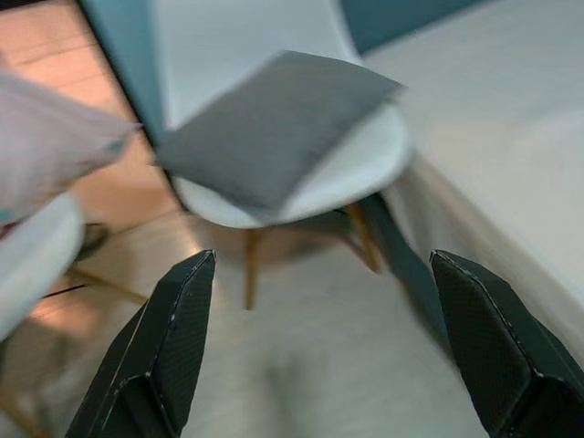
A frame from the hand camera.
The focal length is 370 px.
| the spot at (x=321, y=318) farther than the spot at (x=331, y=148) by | 9.7 inches |
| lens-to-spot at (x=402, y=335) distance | 33.0 inches |
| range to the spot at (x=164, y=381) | 2.9 inches |
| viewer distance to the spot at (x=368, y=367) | 32.0 inches |
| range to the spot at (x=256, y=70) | 30.7 inches |
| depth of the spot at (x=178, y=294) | 3.3 inches |
